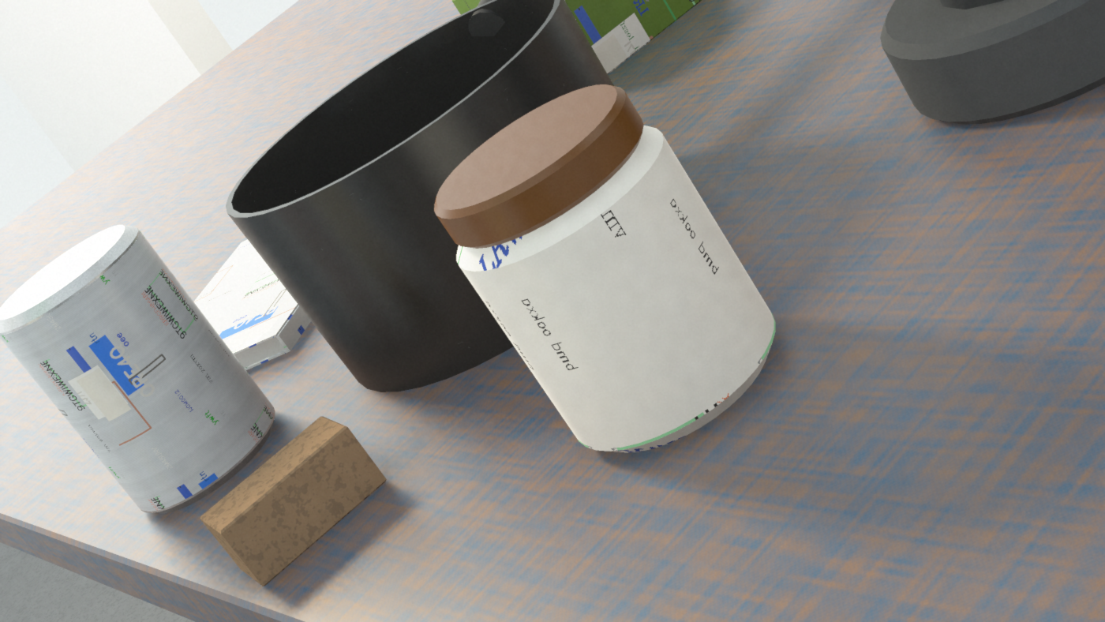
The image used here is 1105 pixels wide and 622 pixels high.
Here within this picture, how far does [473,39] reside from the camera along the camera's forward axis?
793 mm

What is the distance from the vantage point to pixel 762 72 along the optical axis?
79.6 centimetres

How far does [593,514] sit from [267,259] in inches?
9.32

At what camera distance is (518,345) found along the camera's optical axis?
542 millimetres

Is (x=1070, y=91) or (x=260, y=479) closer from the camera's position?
(x=1070, y=91)

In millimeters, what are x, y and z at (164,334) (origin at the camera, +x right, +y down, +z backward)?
(-164, 10, -717)

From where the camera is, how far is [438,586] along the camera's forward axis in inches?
21.59

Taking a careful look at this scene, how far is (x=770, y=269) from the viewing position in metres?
0.61

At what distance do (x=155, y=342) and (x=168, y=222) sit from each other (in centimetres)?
57.1

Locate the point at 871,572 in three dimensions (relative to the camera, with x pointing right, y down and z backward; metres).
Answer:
(0.080, 0.066, -0.426)

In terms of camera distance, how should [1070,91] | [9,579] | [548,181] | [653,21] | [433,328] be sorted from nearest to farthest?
[548,181], [1070,91], [433,328], [653,21], [9,579]

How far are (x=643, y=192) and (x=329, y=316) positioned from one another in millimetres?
229

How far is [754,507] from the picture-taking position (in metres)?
0.48

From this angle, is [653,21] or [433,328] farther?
[653,21]

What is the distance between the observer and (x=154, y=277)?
0.72 meters

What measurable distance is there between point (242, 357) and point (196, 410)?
0.13 meters

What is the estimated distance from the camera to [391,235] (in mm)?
662

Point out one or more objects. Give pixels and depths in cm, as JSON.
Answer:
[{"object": "jar", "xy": [607, 271], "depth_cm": 51.1}, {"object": "box", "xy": [294, 499], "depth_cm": 62.5}]
